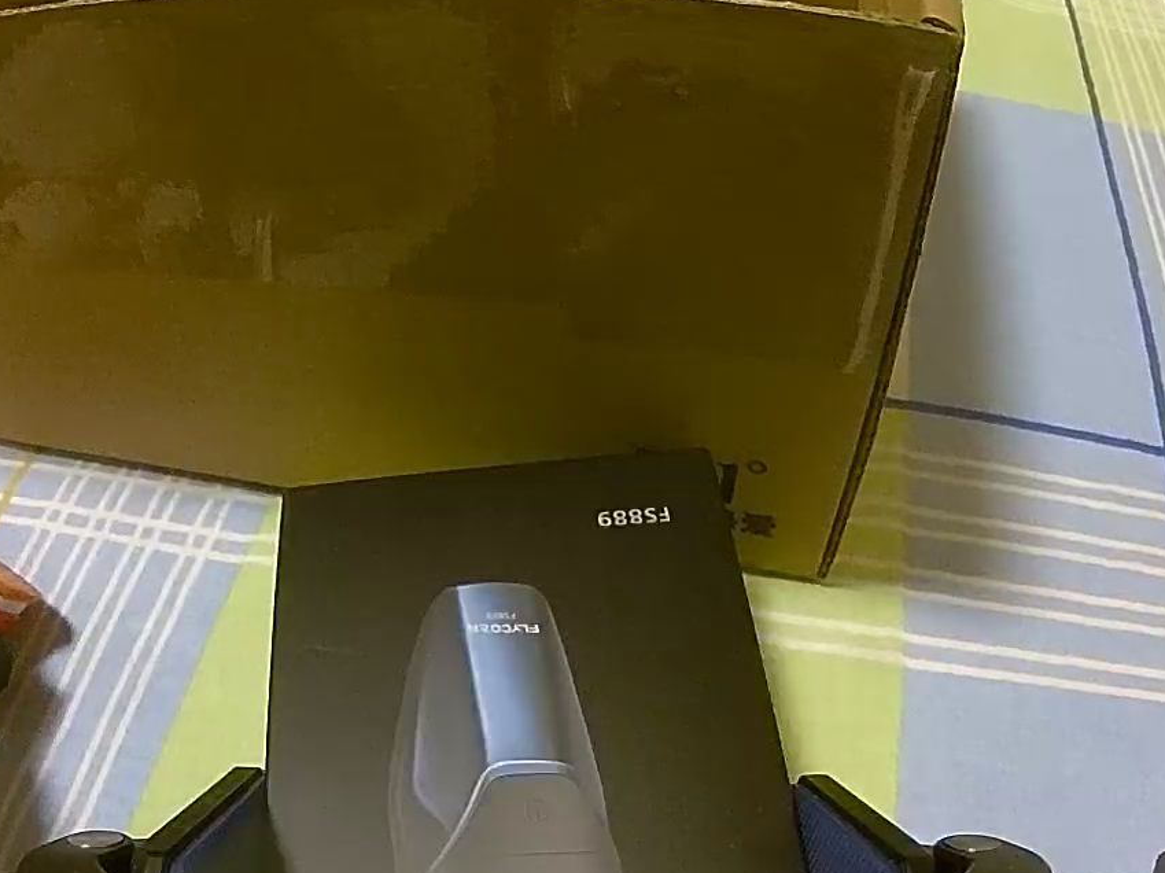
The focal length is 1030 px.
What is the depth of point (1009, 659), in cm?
20.2
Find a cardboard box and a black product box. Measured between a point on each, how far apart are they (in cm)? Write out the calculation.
Cardboard box: at (478, 132), depth: about 14.0 cm
Black product box: at (531, 800), depth: about 12.9 cm
Gap in the image plane: about 9.2 cm
Depth gap = 14.0 - 12.9 = 1.1 cm
Distance = sqrt(gap in the image plane^2 + depth gap^2) = sqrt(9.2^2 + 1.1^2) = 9.3 cm
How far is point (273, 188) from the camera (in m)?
0.156
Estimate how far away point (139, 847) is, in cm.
10.2
